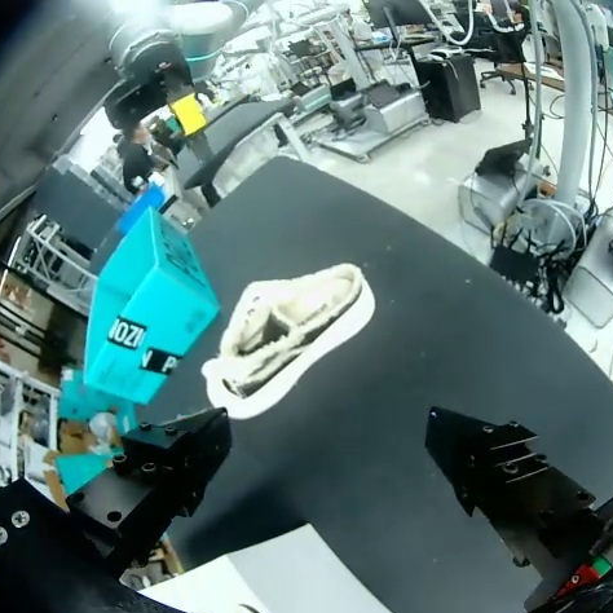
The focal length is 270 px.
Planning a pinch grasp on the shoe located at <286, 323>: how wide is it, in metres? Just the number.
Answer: 0.125
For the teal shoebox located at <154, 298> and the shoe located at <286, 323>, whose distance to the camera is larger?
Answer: teal shoebox
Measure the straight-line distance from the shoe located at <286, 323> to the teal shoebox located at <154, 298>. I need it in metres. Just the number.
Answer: 0.247
